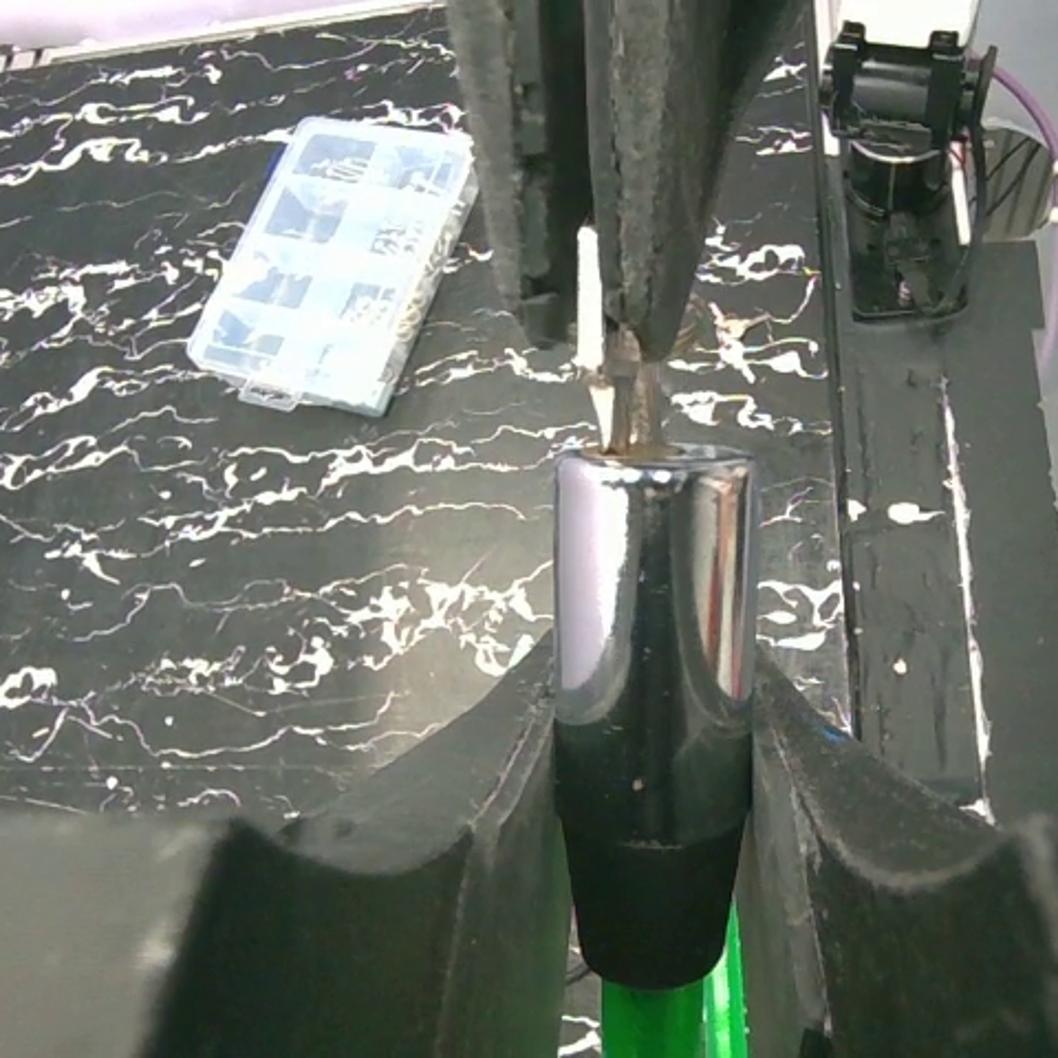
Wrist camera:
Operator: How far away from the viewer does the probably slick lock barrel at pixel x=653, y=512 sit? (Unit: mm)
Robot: 92 millimeters.
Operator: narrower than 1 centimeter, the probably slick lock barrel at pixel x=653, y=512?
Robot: Nope.
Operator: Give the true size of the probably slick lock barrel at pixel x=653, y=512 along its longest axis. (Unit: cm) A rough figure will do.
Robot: 6 centimeters.
